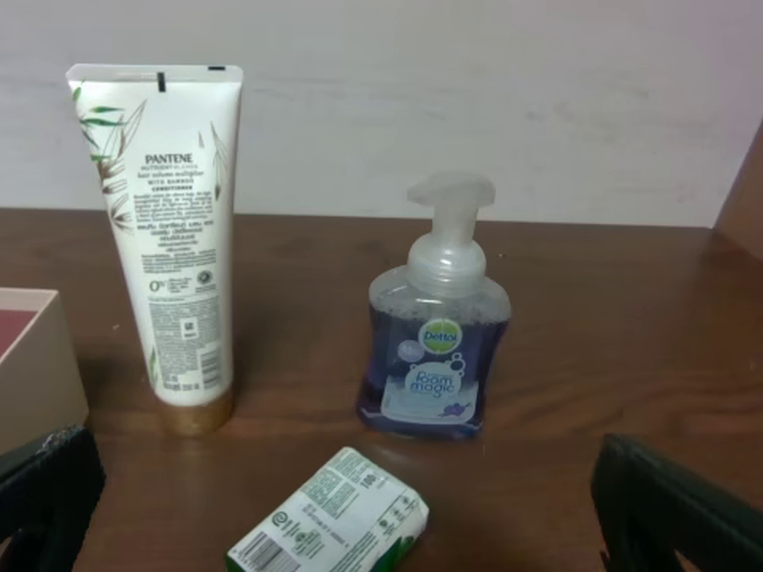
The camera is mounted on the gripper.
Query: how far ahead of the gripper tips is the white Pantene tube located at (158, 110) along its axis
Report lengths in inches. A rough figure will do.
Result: Approximately 7in.
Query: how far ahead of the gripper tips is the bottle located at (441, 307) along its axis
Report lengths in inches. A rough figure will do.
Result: Approximately 7in.
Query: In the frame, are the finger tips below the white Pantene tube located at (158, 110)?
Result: Yes.
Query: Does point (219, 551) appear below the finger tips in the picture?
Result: Yes.
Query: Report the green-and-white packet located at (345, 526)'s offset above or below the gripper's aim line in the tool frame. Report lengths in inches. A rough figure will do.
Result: Down 5in.
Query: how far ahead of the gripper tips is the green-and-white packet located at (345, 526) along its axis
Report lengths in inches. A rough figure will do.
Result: Approximately 4in.
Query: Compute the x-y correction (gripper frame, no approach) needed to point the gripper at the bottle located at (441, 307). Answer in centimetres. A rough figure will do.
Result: Right 5cm; down 5cm.
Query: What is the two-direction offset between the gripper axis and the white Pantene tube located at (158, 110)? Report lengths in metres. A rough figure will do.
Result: Left 0.08m; up 0.05m.
